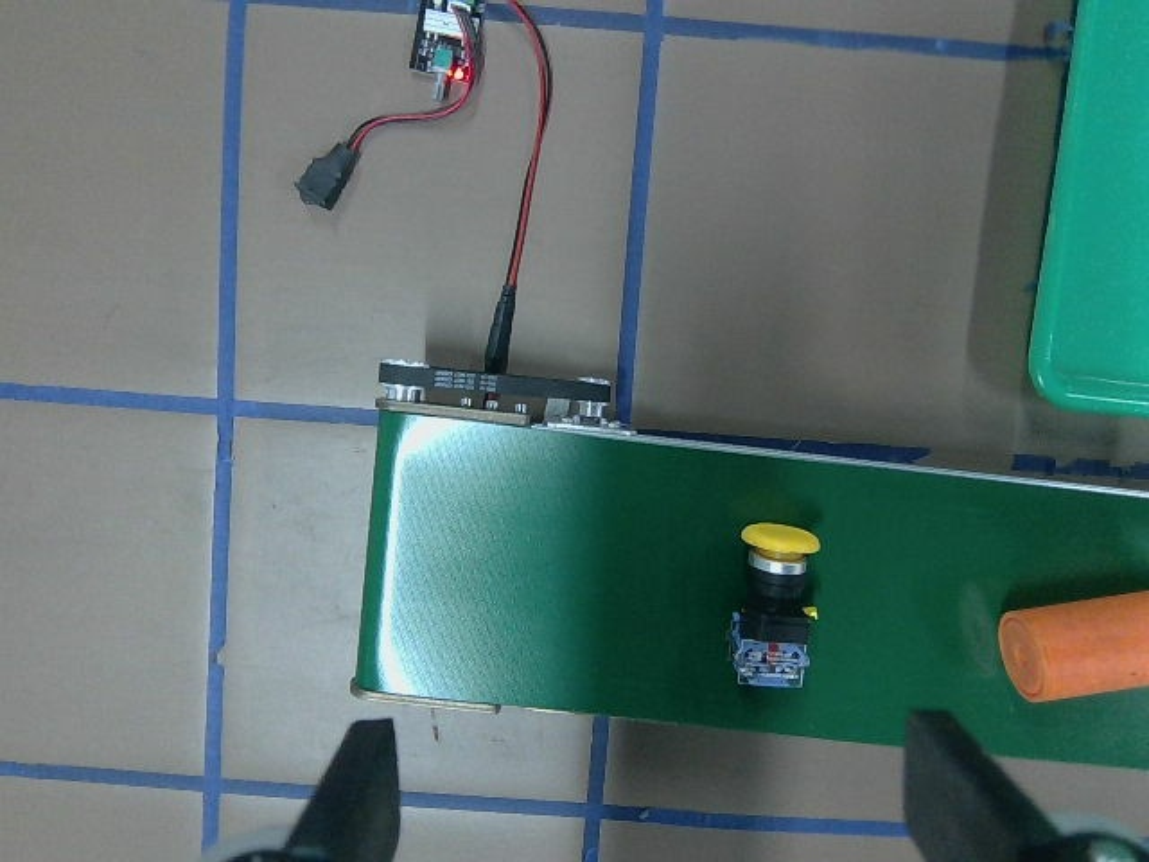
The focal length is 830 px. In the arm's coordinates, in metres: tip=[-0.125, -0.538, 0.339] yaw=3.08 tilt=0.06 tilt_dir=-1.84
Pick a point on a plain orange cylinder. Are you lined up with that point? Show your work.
Plain orange cylinder: pixel (1074, 647)
Spot straight below the gripper: (601, 516)
Error right in the picture ≈ 0.235 m
Error up in the picture ≈ -0.067 m
Picture right, in the arm's axes = (cos(yaw), sin(yaw)) = (cos(3.08), sin(3.08)) = (-0.998, 0.062)
Picture up, in the arm's axes = (-sin(yaw), cos(yaw)) = (-0.062, -0.998)
Move = error right × picture right + error up × picture up = 0.235 × (-0.998, 0.062) + (-0.067) × (-0.062, -0.998) = (-0.230, 0.081) m
Goal = tip + move = (-0.125, -0.538) + (-0.230, 0.081) = (-0.355, -0.457) m
Length of the move = √((-0.230)² + 0.081²) = 0.244 m
Lined up (within 0.02 m)? 0.244 ≥ 0.02, so no
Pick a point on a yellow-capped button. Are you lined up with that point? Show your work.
Yellow-capped button: pixel (776, 539)
Spot straight below the gripper: (601, 516)
Error right in the picture ≈ 0.089 m
Error up in the picture ≈ -0.012 m
Picture right, in the arm's axes = (cos(yaw), sin(yaw)) = (cos(3.08), sin(3.08)) = (-0.998, 0.062)
Picture up, in the arm's axes = (-sin(yaw), cos(yaw)) = (-0.062, -0.998)
Move = error right × picture right + error up × picture up = 0.089 × (-0.998, 0.062) + (-0.012) × (-0.062, -0.998) = (-0.088, 0.017) m
Goal = tip + move = (-0.125, -0.538) + (-0.088, 0.017) = (-0.213, -0.521) m
Length of the move = √((-0.088)² + 0.017²) = 0.090 m
Lined up (within 0.02 m)? 0.090 ≥ 0.02, so no
